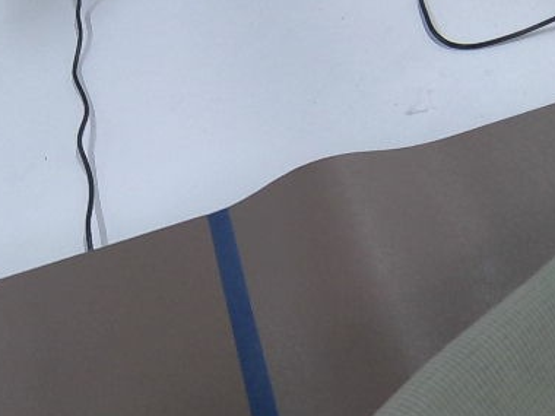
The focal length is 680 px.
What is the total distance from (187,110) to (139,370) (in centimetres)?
27.7

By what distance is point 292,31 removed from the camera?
0.534 meters

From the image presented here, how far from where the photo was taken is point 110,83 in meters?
0.542

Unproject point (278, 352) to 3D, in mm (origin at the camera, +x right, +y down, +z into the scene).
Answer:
(0, 55, 259)

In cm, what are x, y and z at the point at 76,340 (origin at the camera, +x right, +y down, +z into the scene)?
(-8.5, 5.6, 28.0)

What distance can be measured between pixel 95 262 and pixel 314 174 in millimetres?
106

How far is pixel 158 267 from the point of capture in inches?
11.55

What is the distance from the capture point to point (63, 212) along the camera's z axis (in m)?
0.469

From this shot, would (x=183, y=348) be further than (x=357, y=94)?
No

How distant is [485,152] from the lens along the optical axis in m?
0.295

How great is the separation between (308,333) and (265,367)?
0.021m

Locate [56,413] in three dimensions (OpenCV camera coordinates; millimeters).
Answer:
(-88, 82, 261)

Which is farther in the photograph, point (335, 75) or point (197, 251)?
point (335, 75)

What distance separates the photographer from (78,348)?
277mm

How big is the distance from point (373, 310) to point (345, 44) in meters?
0.298

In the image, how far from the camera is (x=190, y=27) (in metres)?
0.564

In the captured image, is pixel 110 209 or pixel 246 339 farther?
pixel 110 209

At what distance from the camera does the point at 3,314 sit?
29.6cm

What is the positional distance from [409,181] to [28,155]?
0.331 meters

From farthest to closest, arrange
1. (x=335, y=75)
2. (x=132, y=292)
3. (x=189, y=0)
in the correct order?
(x=189, y=0) → (x=335, y=75) → (x=132, y=292)

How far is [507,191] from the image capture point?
0.281 meters

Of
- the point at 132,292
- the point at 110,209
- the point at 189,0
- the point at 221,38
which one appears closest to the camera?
the point at 132,292

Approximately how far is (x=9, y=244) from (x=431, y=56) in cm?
32.1
